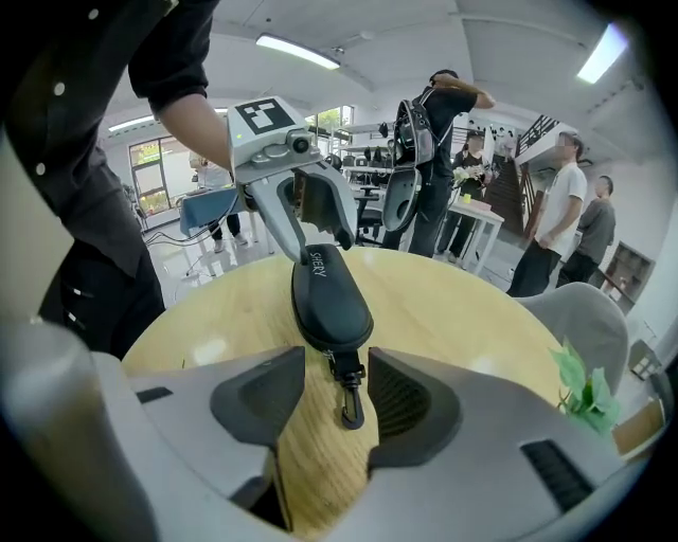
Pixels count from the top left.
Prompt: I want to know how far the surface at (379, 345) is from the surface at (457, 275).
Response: 23.2 centimeters

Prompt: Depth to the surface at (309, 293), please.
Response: 14.7 centimeters

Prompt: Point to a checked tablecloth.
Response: I don't see the checked tablecloth anywhere in the frame.

